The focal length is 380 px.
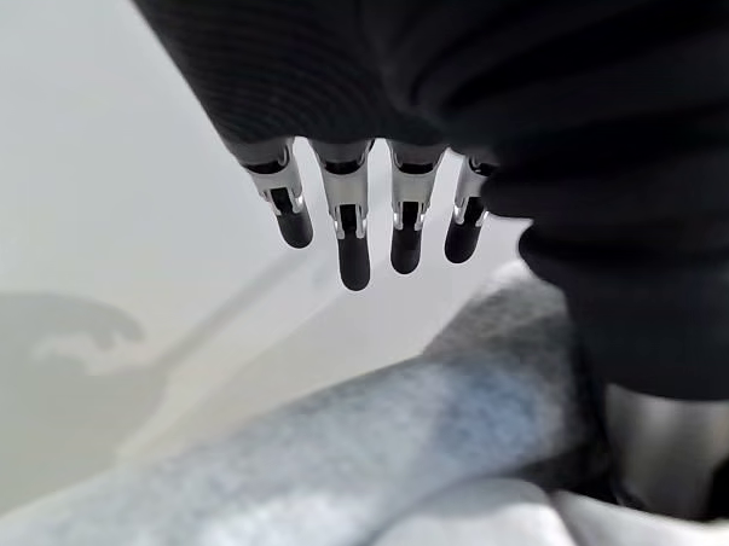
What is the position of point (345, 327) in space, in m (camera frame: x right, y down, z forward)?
(-0.022, 0.062, 0.417)

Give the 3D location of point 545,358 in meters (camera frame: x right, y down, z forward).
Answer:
(0.044, 0.021, 0.090)

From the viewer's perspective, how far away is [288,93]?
78 millimetres

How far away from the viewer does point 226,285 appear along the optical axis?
371mm

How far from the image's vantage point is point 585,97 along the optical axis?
50 millimetres

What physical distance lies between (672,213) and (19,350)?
16.07 inches

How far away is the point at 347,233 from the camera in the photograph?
181 millimetres

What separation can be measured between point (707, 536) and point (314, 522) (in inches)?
2.82

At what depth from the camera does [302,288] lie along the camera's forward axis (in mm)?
402

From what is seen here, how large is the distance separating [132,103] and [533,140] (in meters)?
0.377

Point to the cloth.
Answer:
[341,471]

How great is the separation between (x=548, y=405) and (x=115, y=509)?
3.94 inches

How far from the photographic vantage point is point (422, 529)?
72 mm

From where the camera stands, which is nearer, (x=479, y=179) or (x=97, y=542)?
(x=97, y=542)

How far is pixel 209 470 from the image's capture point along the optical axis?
0.278 ft

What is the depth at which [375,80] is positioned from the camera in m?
0.071

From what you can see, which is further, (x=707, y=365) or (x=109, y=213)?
(x=109, y=213)

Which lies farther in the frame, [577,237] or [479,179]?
[479,179]
